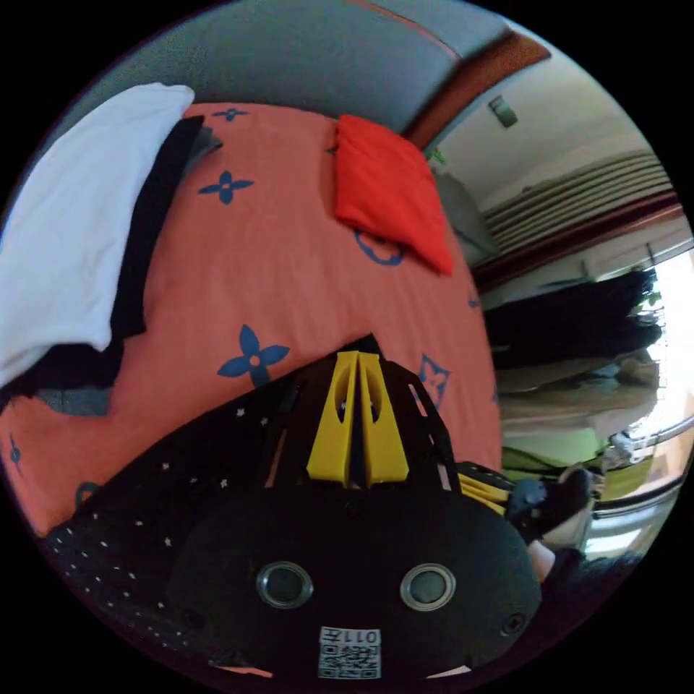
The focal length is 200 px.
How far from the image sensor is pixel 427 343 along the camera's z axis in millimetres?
155

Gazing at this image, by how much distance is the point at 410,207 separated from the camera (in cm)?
15.8

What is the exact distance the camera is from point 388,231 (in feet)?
0.472

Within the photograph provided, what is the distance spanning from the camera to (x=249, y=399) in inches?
3.40

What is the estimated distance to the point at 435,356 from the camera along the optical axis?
0.157 m

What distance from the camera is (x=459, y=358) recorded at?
0.583ft

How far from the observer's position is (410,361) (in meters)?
0.142

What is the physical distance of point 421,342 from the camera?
0.151 m

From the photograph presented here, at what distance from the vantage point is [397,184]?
0.149 meters
